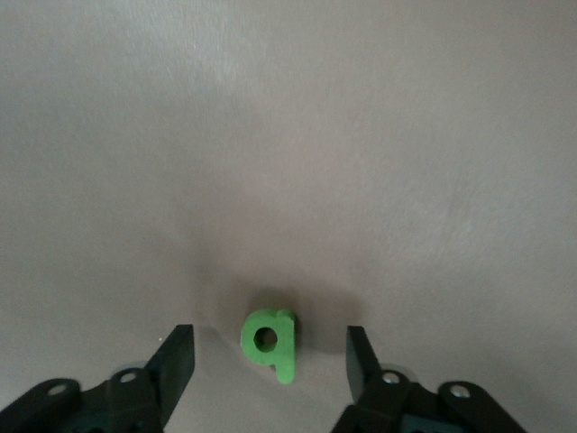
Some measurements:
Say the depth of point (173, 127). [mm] roughly 150 millimeters
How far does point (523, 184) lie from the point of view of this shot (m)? roughly 0.149 meters
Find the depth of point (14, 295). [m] roughly 0.161 meters
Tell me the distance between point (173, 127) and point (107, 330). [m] roughly 0.099 meters
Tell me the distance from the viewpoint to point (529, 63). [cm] roughly 14.3 centimeters
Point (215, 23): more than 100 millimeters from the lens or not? yep
